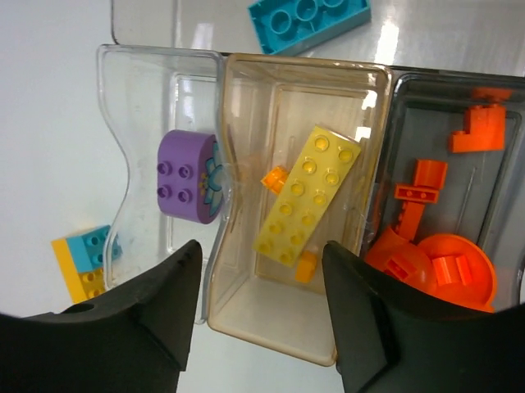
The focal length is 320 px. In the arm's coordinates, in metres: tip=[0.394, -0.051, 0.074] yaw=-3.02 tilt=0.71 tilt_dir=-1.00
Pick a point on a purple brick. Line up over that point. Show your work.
Purple brick: at (190, 173)
Going straight down, the gripper lands at: (300, 213)
Gap right in the image ≈ -0.064 m
Gap up in the image ≈ 0.027 m
Image right, in the arm's axes = (cos(yaw), sin(yaw)) = (cos(-3.02), sin(-3.02)) = (-0.993, -0.121)
Image up, in the arm's axes = (-sin(yaw), cos(yaw)) = (0.121, -0.993)
Move = gap right · image right + gap up · image up = -0.064 · (-0.993, -0.121) + 0.027 · (0.121, -0.993) = (0.067, -0.019) m
New position = tip + move = (0.394, -0.051) + (0.067, -0.019) = (0.461, -0.070) m
Length of the move = √(0.067² + (-0.019)²) = 0.070 m
Lined up before the move (within 0.02 m)? 0.070 ≥ 0.02, so no
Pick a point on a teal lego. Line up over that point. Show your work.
Teal lego: at (86, 246)
Going straight down, the gripper lands at: (300, 213)
Gap right in the image ≈ -0.178 m
Gap up in the image ≈ -0.039 m
Image right, in the arm's axes = (cos(yaw), sin(yaw)) = (cos(-3.02), sin(-3.02)) = (-0.993, -0.121)
Image up, in the arm's axes = (-sin(yaw), cos(yaw)) = (0.121, -0.993)
Move = gap right · image right + gap up · image up = -0.178 · (-0.993, -0.121) + (-0.039) · (0.121, -0.993) = (0.172, 0.060) m
New position = tip + move = (0.394, -0.051) + (0.172, 0.060) = (0.566, 0.009) m
Length of the move = √(0.172² + 0.060²) = 0.182 m
Lined up before the move (within 0.02 m)? 0.182 ≥ 0.02, so no
